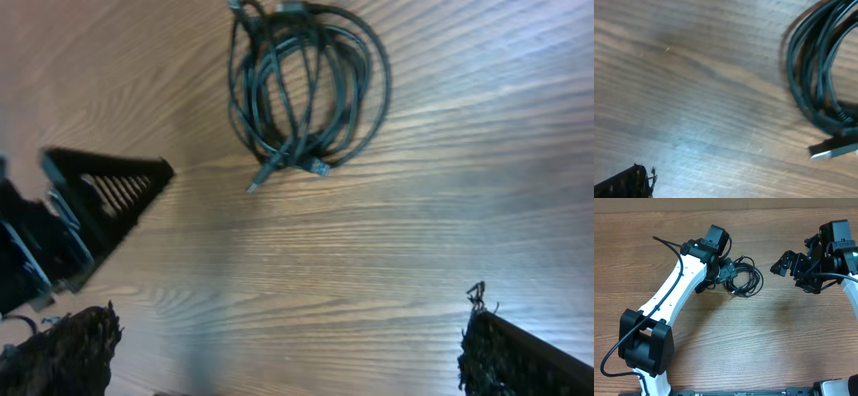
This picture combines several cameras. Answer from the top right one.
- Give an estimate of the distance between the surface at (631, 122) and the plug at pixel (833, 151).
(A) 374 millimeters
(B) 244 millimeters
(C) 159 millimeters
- C
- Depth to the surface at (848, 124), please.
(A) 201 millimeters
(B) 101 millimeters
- A
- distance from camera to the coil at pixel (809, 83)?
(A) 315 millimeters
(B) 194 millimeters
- B
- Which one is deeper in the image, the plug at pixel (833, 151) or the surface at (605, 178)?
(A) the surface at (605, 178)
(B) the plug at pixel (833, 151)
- A
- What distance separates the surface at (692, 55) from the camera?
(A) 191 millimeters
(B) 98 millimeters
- A
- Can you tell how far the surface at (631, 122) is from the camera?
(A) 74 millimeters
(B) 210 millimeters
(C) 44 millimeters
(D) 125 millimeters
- B
